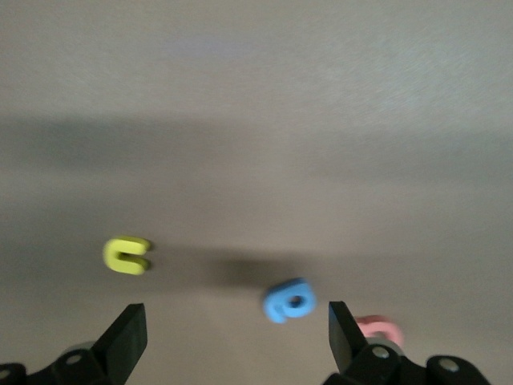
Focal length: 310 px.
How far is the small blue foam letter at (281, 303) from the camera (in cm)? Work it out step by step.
Real span ≈ 3.5 cm
Opposite edges: (264, 311), (312, 292)
Span in the image = sqrt((312 - 264)^2 + (311 - 292)^2) = 52 px
Depth = focal length * real span / span in the image = 310 * 3.5 / 52 = 20.9 cm
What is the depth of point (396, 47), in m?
0.177
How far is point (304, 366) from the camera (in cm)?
23.2
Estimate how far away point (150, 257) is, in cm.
20.9
